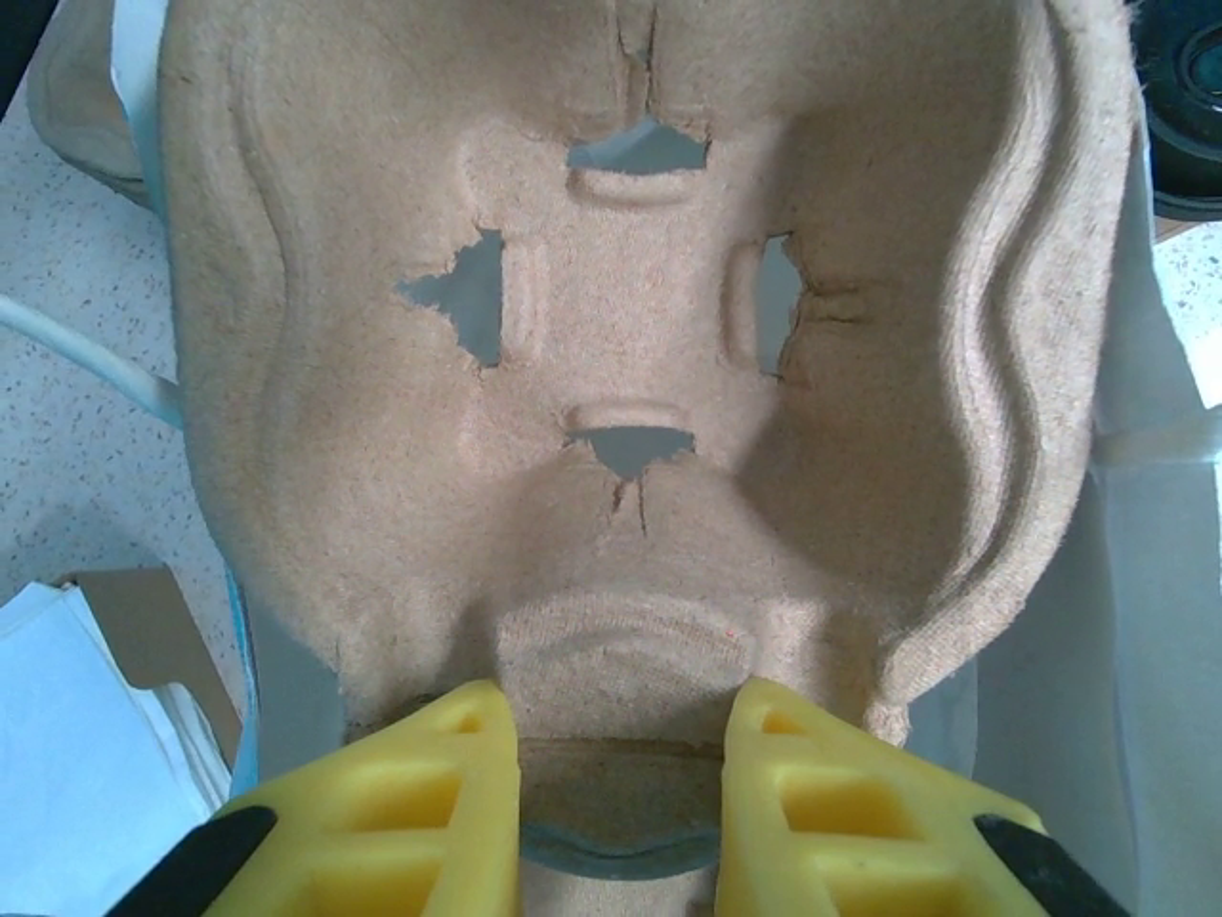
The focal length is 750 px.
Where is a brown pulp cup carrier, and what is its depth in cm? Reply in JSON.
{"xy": [631, 325], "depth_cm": 10.7}
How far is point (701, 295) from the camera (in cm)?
10.7
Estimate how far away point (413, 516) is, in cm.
9.9
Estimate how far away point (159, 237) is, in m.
0.405
